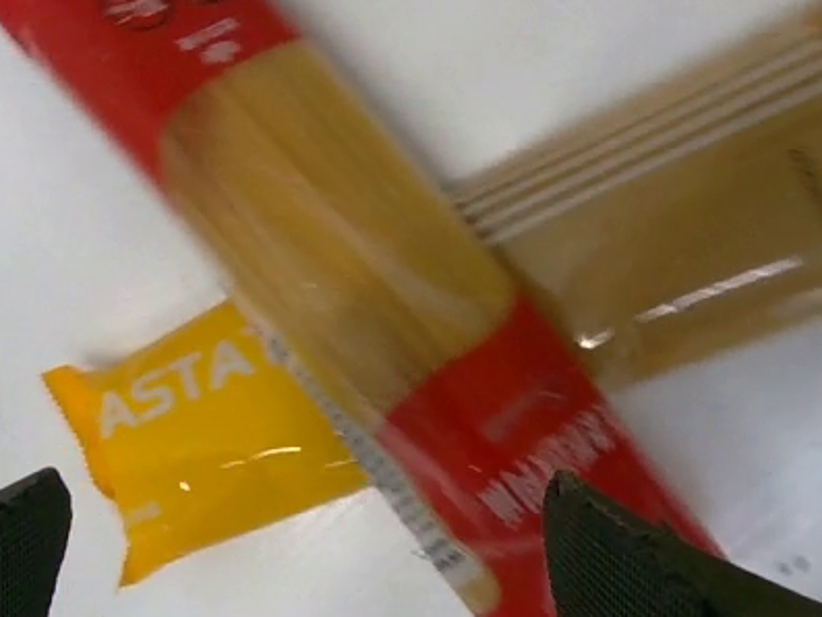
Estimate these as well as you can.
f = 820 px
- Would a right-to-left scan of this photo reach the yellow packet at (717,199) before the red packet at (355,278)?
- Yes
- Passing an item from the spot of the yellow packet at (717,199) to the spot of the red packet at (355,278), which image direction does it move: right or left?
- Left
